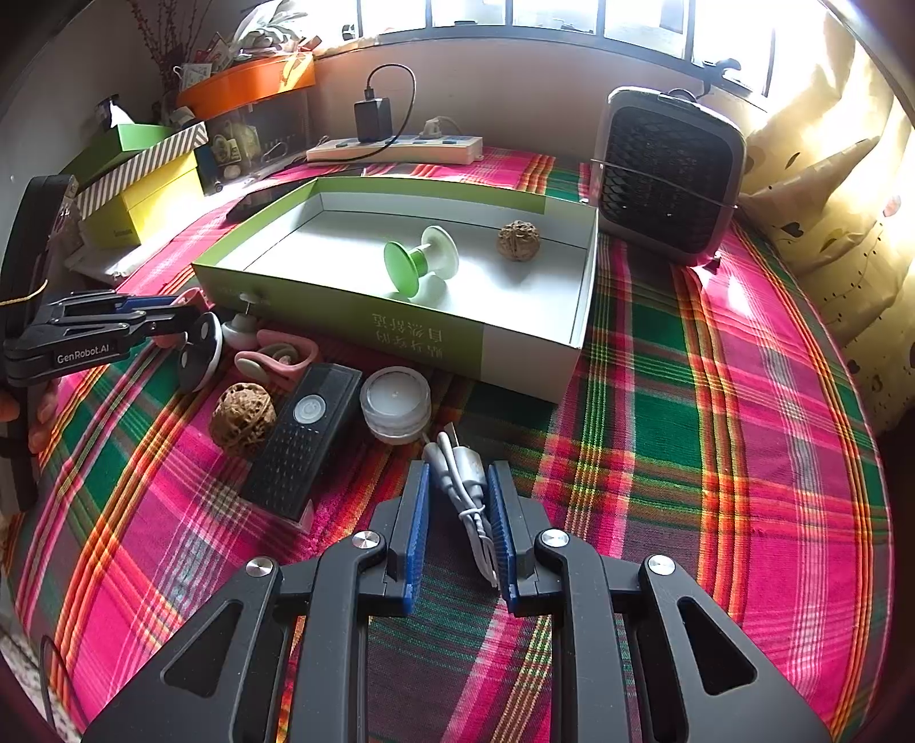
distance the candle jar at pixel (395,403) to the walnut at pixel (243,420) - 6 centimetres
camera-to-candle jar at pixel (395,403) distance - 13 centimetres
